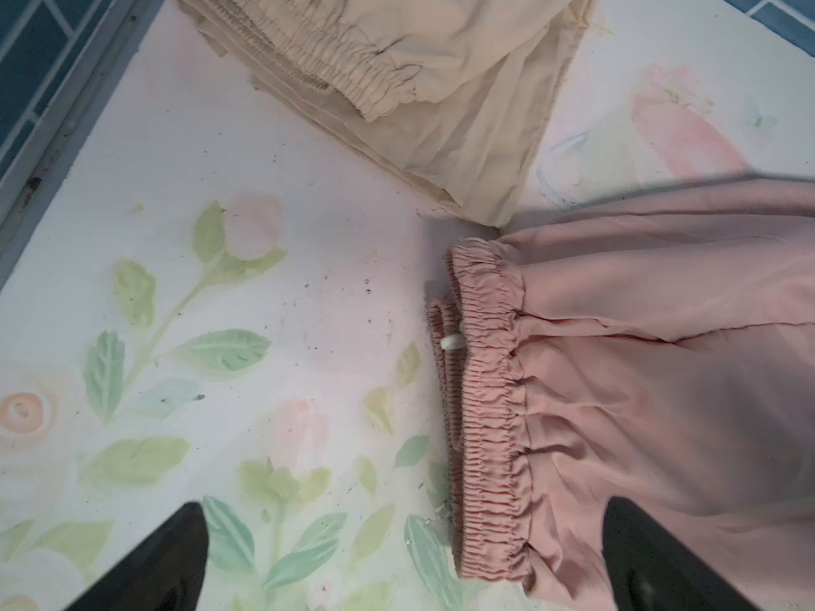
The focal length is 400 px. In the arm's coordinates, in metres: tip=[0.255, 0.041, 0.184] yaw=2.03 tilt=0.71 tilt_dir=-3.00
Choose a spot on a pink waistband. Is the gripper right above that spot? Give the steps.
Pink waistband: at (485, 390)
Going straight down, the gripper lands at: (328, 424)
Offset right in the image ≈ 0.089 m
Offset up in the image ≈ 0.020 m
Image right, in the arm's axes = (cos(yaw), sin(yaw)) = (cos(2.03), sin(2.03)) = (-0.443, 0.896)
Image up, in the arm's axes = (-sin(yaw), cos(yaw)) = (-0.896, -0.443)
Move = offset right × image right + offset up × image up = 0.089 × (-0.443, 0.896) + 0.020 × (-0.896, -0.443) = (-0.057, 0.071) m
Goal = tip + move = (0.255, 0.041) + (-0.057, 0.071) = (0.198, 0.112) m
Length of the move = √((-0.057)² + 0.071²) = 0.091 m
Lined up (within 0.02 m)? 0.091 ≥ 0.02, so no
